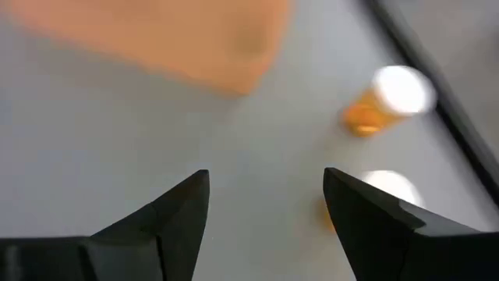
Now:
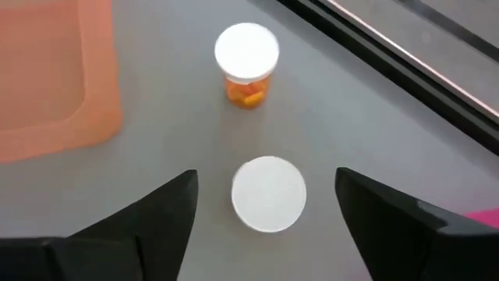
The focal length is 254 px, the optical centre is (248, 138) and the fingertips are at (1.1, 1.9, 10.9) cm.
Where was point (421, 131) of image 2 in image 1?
out of view
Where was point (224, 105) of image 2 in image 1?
[331, 128]
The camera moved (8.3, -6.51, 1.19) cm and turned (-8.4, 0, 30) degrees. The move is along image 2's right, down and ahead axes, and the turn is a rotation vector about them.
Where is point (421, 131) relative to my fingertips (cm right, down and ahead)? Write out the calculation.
Same point in image 1: out of view, so can't triangulate
Depth ≈ 19.4 cm
Right of the camera ≈ 13.4 cm
Down from the camera ≈ -0.5 cm
Offset = (right, down, depth) − fingertips = (13.4, -0.5, 19.4) − (1.1, 1.9, 10.9) = (12.3, -2.4, 8.5) cm
Is that point where the fingertips would close? no
